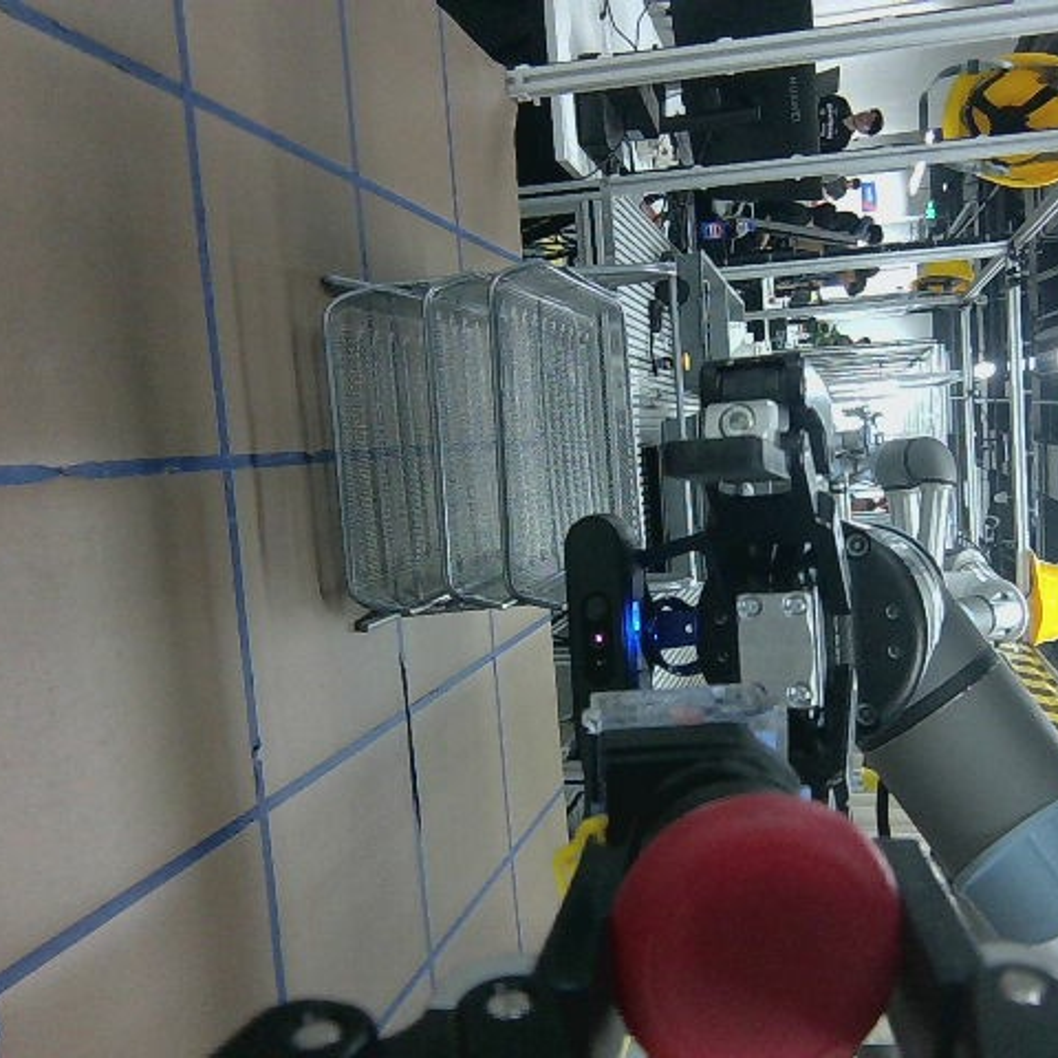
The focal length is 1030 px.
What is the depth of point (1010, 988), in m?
0.107
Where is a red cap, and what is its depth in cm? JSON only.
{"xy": [754, 926], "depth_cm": 12.6}
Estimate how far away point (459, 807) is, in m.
1.014
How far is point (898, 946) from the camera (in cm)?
12.9
